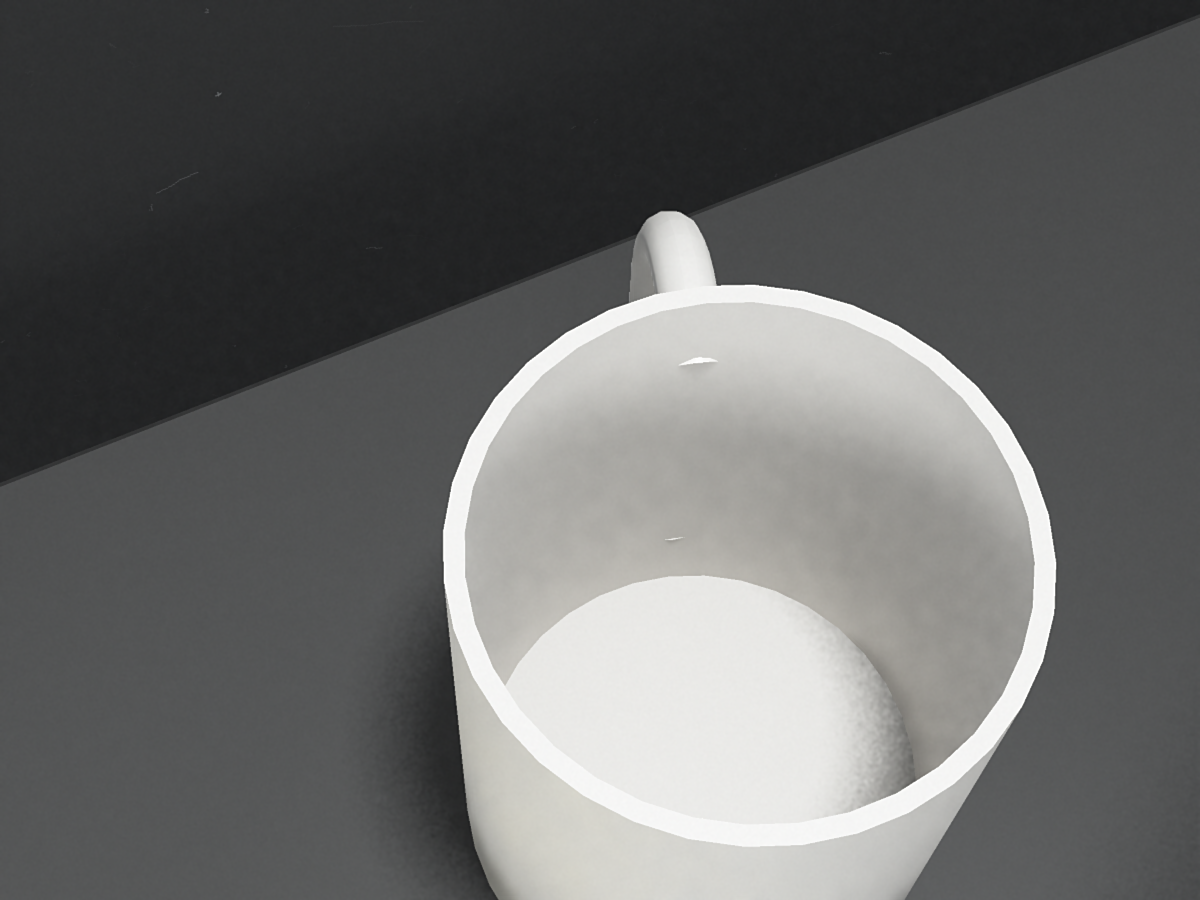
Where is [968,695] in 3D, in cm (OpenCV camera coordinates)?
(6.0, 4.0, 33.9)

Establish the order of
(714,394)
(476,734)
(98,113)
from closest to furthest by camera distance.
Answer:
(476,734)
(714,394)
(98,113)

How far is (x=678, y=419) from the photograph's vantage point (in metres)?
0.345

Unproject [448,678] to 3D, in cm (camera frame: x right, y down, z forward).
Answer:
(-2.9, 4.4, 39.8)

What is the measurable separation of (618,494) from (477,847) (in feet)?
0.232

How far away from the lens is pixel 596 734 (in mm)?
390

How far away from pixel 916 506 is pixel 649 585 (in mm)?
78

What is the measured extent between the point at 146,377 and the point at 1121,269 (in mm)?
250

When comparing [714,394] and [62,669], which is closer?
[714,394]

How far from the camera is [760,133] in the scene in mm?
576

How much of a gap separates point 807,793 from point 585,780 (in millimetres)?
117

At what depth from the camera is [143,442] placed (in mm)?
420

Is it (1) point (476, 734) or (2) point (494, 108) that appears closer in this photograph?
(1) point (476, 734)

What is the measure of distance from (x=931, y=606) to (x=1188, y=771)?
0.075 m

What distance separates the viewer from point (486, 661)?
0.937 ft

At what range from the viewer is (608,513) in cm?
37.0

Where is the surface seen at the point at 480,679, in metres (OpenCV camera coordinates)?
(-0.016, 0.031, 0.284)

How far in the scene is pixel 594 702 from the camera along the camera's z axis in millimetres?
393

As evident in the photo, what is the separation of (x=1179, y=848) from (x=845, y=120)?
0.267 m

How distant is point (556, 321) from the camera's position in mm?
435

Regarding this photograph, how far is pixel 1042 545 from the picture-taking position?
11.64 inches

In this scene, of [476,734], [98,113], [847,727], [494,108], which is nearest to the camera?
[476,734]
